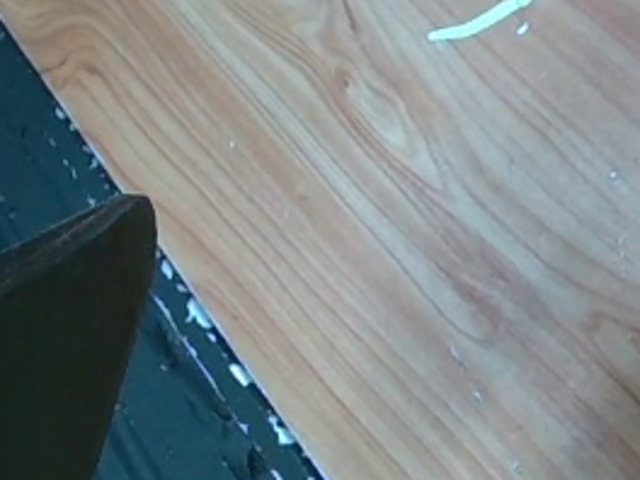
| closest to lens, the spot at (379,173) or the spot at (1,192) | The spot at (379,173) |
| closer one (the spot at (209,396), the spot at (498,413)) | The spot at (498,413) |
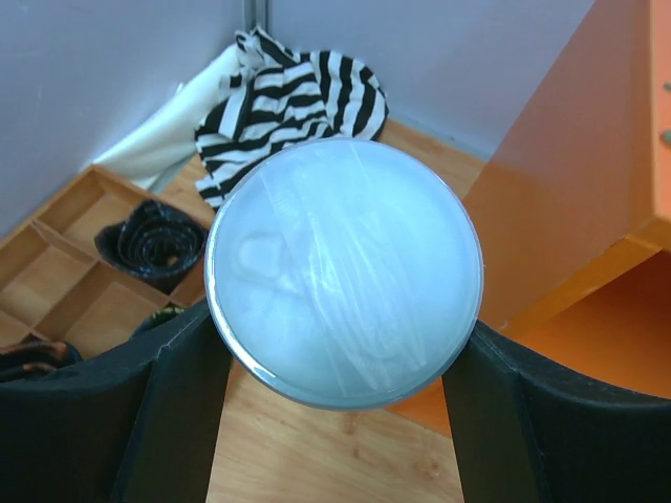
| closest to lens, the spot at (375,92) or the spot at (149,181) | The spot at (149,181) |
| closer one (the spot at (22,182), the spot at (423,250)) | The spot at (423,250) |
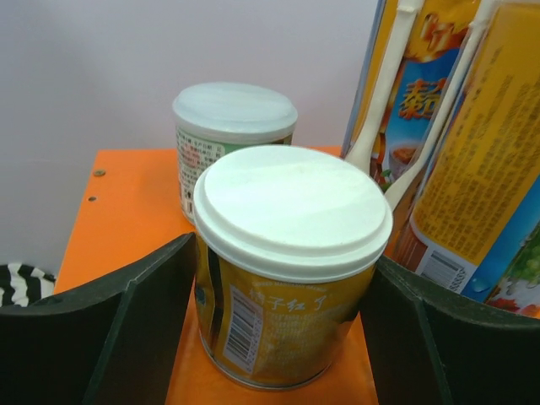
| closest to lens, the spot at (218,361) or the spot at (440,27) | The spot at (218,361) |
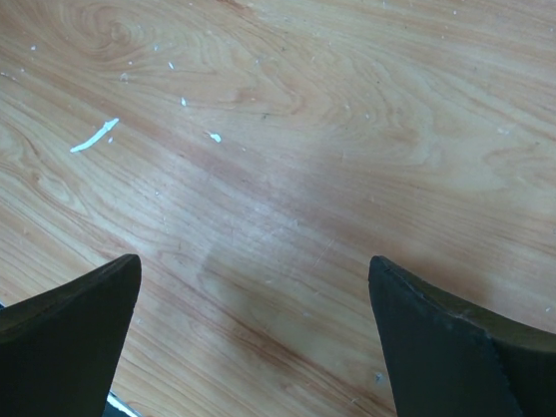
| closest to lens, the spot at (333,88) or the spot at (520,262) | The spot at (520,262) |
